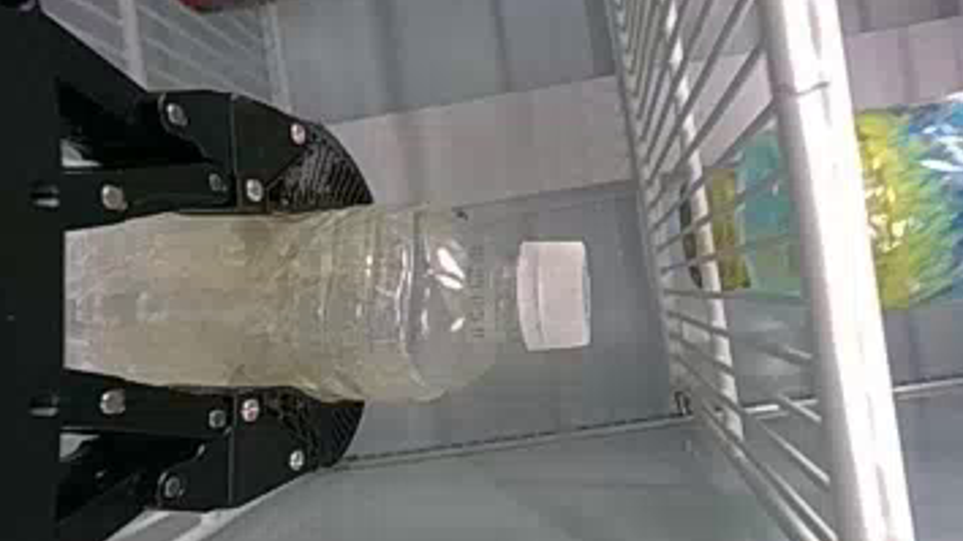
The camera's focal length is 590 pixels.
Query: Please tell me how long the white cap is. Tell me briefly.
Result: It measures roughly 3 cm.
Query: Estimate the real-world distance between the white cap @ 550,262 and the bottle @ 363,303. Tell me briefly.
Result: That's roughly 5 cm.
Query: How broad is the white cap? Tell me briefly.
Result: roughly 2 cm
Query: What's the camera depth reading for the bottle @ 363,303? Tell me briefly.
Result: About 14 cm.
